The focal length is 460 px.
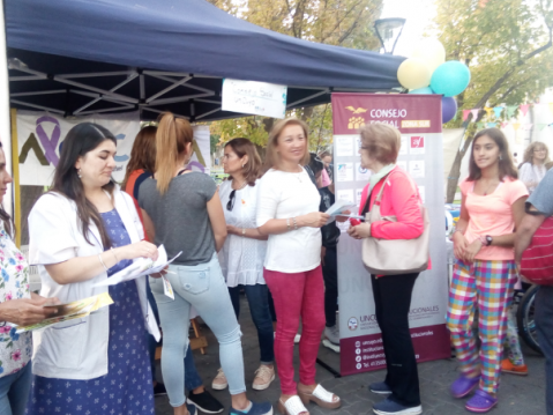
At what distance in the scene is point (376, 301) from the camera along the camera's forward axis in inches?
115

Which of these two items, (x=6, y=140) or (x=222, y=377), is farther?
(x=222, y=377)

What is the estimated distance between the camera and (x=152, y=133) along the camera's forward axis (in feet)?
9.18

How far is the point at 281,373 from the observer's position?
9.44 feet

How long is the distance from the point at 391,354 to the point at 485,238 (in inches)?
37.3

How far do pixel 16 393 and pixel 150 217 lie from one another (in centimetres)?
106

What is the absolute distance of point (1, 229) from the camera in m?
1.59

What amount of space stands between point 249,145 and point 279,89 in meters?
0.45

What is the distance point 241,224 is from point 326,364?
1.36 meters

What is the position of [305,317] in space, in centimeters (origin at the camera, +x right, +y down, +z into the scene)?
(18, 69, 289)

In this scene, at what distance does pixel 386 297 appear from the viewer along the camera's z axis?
110 inches

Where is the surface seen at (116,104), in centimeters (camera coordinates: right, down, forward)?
(-199, -128, 553)

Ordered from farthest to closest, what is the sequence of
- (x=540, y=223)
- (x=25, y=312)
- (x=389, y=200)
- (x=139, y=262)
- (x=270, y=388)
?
(x=270, y=388) > (x=389, y=200) > (x=540, y=223) > (x=139, y=262) > (x=25, y=312)

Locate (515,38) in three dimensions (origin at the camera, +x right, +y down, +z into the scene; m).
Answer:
(4.77, -3.38, 9.51)

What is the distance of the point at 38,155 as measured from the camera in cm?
472

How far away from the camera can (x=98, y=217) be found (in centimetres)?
170

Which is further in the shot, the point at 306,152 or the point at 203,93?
the point at 203,93

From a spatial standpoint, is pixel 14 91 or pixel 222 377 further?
pixel 14 91

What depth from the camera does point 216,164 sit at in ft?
113

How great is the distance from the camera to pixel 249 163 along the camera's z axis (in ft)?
10.9

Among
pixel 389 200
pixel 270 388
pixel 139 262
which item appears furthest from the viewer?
pixel 270 388

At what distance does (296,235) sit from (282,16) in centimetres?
626

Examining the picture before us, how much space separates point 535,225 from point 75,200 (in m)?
1.98
